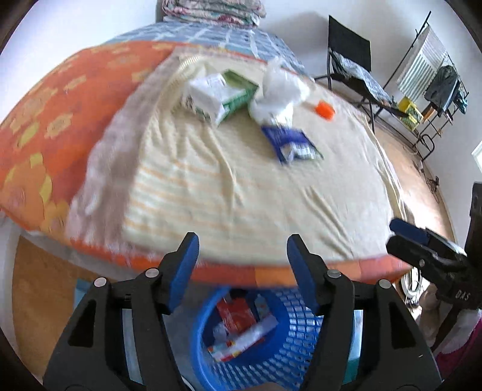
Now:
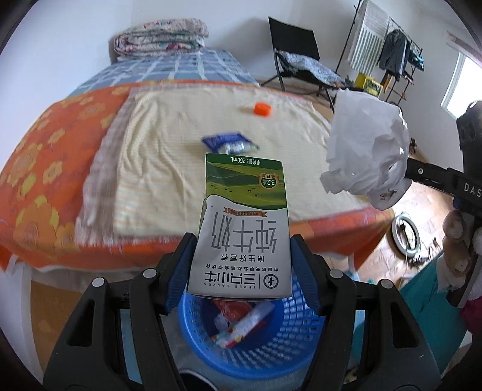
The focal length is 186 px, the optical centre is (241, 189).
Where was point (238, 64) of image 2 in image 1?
[292, 53]
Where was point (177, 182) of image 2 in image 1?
[224, 180]
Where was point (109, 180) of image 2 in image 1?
[127, 153]
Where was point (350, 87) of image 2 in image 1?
[394, 109]
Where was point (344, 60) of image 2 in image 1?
[394, 80]
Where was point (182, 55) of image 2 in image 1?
[234, 29]
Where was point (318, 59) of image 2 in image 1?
[369, 71]
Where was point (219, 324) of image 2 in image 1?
[217, 333]
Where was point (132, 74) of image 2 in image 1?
[177, 35]
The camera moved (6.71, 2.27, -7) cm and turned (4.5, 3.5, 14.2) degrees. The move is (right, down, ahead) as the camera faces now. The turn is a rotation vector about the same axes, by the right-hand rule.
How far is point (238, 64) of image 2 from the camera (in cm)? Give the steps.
Match in image 1: (292, 53)
Lens distortion: too large to triangulate
Estimated depth: about 101.2 cm
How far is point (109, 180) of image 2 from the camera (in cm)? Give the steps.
Match in image 1: (127, 153)
Lens distortion: too large to triangulate
Estimated depth: about 24.5 cm
